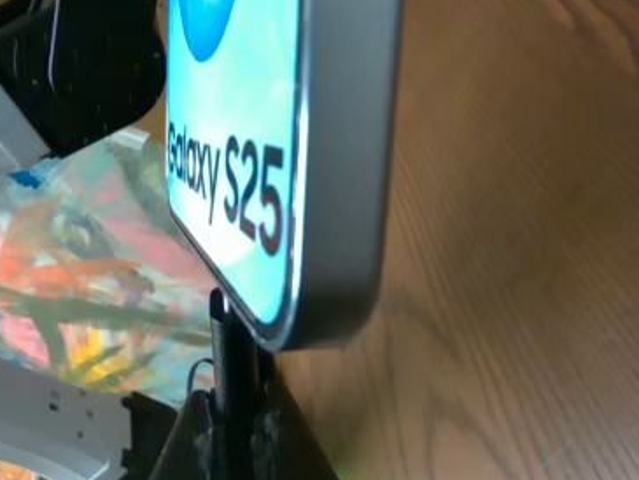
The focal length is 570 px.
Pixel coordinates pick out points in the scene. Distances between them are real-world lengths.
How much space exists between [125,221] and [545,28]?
79.9 centimetres

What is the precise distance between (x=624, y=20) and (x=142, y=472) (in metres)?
0.423

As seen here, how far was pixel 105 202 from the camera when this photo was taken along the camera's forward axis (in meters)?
0.966

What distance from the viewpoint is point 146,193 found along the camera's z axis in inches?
38.40

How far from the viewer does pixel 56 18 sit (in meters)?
0.193

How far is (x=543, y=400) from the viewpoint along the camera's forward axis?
0.329 m

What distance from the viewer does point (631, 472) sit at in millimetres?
286

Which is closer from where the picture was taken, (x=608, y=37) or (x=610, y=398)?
(x=610, y=398)

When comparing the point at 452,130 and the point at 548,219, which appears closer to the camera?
the point at 548,219

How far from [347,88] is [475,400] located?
0.352 m

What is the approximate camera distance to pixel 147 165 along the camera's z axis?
0.939 metres

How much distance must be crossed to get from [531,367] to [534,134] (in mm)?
142

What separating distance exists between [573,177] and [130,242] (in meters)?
0.852

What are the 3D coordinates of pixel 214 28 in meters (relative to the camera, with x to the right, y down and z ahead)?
(-0.012, -0.024, 0.062)

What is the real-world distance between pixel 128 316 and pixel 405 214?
2.823 feet

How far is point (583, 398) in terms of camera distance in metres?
0.312

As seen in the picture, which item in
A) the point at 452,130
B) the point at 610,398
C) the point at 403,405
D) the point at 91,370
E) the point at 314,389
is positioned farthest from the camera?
the point at 91,370

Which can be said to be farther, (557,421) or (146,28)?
(557,421)

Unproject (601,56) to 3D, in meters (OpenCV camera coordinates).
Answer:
(0.158, -0.105, 0.351)

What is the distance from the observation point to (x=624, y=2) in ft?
1.143

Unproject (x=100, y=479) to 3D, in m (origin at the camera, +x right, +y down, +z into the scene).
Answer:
(-0.156, 0.171, 0.389)

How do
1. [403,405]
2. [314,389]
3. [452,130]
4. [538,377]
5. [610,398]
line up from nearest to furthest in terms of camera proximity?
[610,398] → [538,377] → [403,405] → [452,130] → [314,389]

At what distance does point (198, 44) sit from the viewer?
0.226 ft
